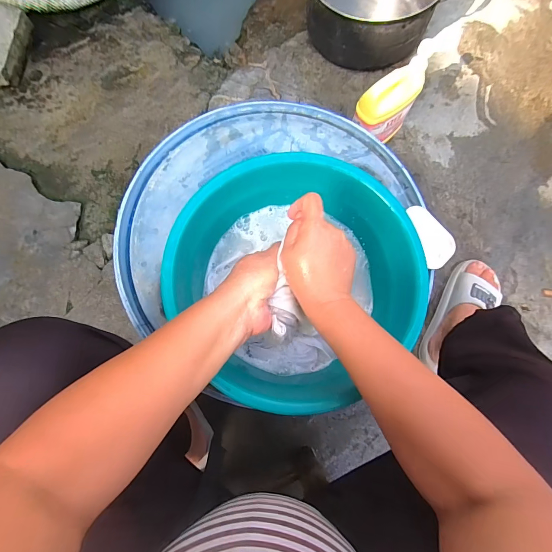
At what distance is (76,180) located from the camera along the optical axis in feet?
2.61

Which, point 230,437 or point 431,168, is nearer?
point 230,437

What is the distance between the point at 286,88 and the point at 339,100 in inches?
5.53

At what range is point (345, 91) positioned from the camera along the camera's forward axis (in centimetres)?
87.5

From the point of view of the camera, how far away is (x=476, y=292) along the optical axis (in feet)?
2.40

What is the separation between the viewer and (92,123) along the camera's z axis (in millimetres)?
822

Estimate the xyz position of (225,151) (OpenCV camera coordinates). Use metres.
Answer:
(-0.093, -0.227, 0.612)

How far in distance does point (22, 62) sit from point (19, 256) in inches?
18.39

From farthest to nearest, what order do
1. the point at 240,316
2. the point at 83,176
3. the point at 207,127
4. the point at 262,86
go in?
the point at 262,86
the point at 83,176
the point at 207,127
the point at 240,316

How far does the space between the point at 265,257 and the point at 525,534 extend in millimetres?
315

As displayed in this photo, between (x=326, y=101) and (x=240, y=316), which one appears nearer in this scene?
(x=240, y=316)

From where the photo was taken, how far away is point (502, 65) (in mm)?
865

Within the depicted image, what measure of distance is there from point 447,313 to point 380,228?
0.38 meters

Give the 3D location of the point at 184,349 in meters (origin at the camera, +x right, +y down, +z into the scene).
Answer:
(-0.086, 0.069, 0.310)

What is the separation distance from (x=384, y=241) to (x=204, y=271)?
282mm

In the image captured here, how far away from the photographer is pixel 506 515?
24.2 cm

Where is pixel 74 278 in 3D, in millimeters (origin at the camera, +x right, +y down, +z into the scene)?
(-459, 6, 750)

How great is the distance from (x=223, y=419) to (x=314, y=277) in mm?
487

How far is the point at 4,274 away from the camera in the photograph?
74.1 cm

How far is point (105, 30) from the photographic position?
85.6cm

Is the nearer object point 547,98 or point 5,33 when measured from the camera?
point 5,33

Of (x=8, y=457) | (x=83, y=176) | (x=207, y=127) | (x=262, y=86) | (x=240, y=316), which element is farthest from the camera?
(x=262, y=86)

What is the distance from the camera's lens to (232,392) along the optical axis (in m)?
0.43
